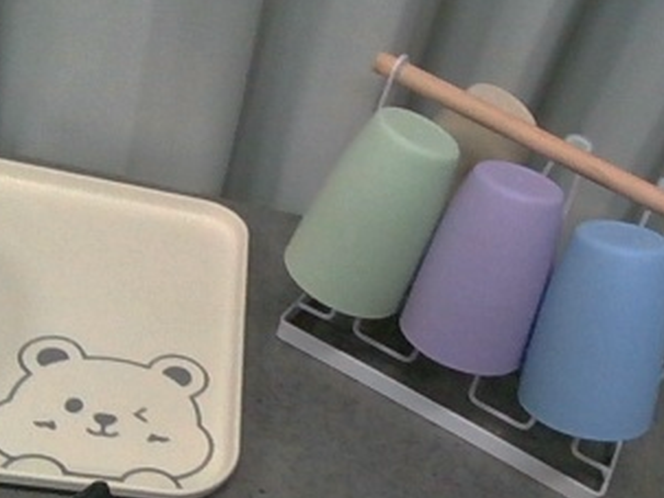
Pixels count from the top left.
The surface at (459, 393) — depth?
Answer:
The camera is 564 mm from the surface at (459, 393).
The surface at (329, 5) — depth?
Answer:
The camera is 640 mm from the surface at (329, 5).
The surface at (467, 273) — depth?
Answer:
The camera is 487 mm from the surface at (467, 273).
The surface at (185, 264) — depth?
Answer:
The camera is 620 mm from the surface at (185, 264).
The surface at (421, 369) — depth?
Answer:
The camera is 576 mm from the surface at (421, 369).
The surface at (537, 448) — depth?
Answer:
The camera is 541 mm from the surface at (537, 448).
